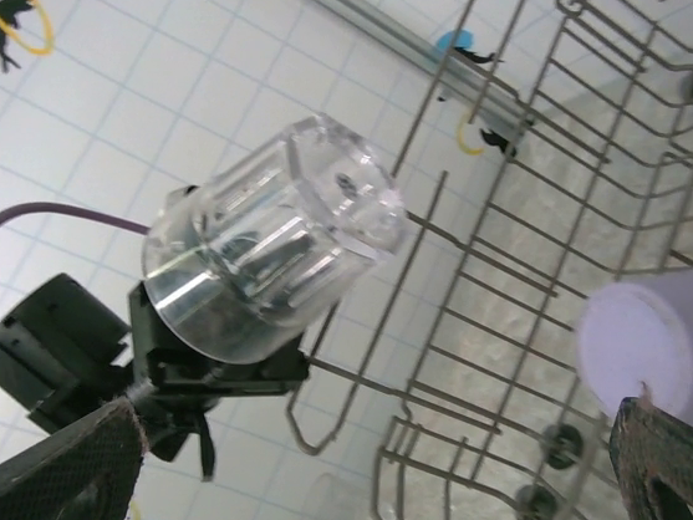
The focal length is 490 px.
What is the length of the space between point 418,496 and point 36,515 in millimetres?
552

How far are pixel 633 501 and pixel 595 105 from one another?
610mm

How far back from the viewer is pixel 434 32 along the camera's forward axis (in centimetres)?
67.4

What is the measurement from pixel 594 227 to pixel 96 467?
0.506m

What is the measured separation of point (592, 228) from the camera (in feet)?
1.603

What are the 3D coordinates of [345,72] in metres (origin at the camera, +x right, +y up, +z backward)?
(-0.002, 0.272, -0.700)

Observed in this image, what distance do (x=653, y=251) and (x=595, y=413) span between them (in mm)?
147

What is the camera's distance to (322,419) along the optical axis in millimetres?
703

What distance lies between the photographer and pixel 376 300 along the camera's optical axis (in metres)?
0.721

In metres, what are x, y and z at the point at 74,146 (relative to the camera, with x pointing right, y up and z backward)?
(-0.340, 0.142, -0.612)

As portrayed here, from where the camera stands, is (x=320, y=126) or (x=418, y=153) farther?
(x=418, y=153)

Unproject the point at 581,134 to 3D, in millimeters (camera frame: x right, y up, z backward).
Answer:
(289, 154, -581)

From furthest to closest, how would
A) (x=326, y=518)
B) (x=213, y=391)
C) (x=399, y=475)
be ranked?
1. (x=326, y=518)
2. (x=399, y=475)
3. (x=213, y=391)

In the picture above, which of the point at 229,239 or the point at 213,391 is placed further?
the point at 213,391

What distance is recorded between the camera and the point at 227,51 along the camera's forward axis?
65.6 centimetres

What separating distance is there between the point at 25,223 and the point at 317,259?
570mm

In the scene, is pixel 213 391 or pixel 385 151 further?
pixel 385 151

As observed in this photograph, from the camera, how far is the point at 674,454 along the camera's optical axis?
7.3cm

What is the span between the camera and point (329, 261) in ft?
0.584

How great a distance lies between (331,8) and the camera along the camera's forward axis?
2.191 ft

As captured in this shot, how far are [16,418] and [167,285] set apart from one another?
0.512 metres

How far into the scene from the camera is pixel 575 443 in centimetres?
37.8

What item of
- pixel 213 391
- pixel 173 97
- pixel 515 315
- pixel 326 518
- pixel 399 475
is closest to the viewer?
pixel 213 391
